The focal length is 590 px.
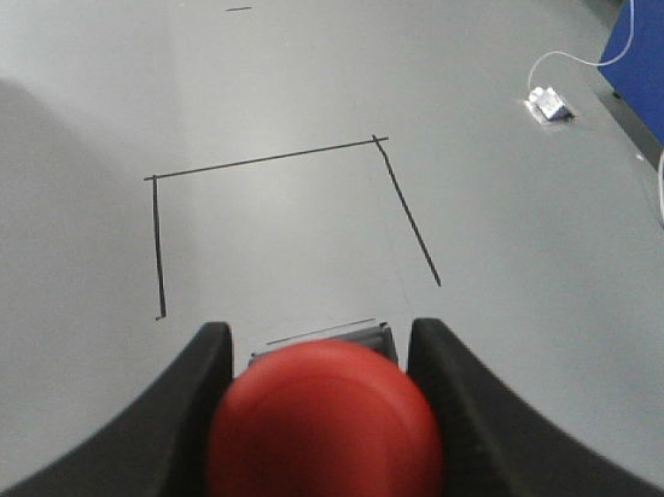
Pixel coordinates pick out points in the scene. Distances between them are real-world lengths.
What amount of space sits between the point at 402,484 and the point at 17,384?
1308mm

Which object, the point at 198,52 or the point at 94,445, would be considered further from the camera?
the point at 198,52

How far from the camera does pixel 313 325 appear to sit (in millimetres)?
1285

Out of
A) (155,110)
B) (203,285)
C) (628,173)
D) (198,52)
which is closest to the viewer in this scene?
(203,285)

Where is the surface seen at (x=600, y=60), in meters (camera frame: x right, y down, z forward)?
(0.741, -0.519, 1.639)

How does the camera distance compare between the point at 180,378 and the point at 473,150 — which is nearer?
the point at 180,378

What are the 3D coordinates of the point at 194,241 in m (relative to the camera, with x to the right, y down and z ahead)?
(-0.326, -0.016, 1.417)

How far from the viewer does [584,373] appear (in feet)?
4.004

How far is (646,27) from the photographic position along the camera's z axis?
142.5 cm

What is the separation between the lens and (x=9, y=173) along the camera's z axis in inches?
61.18

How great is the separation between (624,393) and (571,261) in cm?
31.3

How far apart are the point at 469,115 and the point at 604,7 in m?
0.732

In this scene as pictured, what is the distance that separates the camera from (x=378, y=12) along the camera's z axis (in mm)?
1977

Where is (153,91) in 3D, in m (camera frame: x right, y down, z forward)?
(-0.529, -0.468, 1.743)

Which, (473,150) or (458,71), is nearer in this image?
(473,150)

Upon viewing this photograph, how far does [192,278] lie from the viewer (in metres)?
1.356

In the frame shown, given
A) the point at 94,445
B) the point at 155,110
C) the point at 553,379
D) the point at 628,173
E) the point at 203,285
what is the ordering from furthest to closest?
1. the point at 155,110
2. the point at 628,173
3. the point at 203,285
4. the point at 553,379
5. the point at 94,445

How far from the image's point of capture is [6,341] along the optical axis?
1.269m

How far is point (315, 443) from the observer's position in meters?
0.101

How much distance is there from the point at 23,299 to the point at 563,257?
1.217 metres

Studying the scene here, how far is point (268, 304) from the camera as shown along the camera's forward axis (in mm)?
1314

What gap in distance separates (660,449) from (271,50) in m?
1.465

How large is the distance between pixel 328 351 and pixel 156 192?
1.483m
